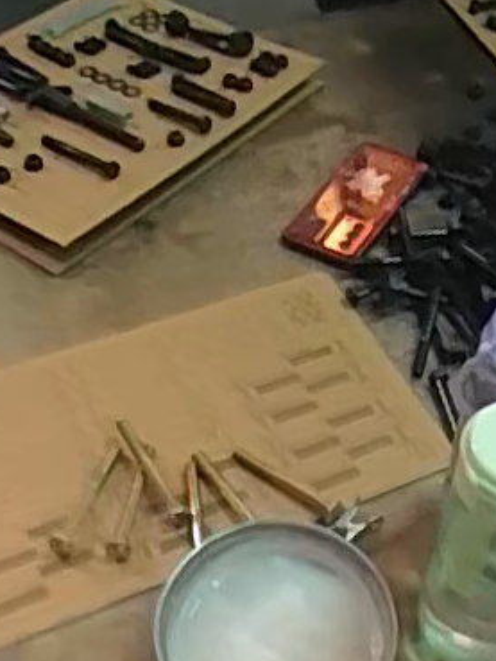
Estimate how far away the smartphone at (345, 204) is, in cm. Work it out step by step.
Edges: (401, 152), (310, 257)
Physical size across the view ≈ 13.4 cm
Size in pixels = √((401 − 310)² + (257 − 152)²) = 139 px
Focal length ≈ 1020 px
Depth = focal length × physical size ÷ size in pixels = 1020 × 13.4 ÷ 139 = 98.3 cm
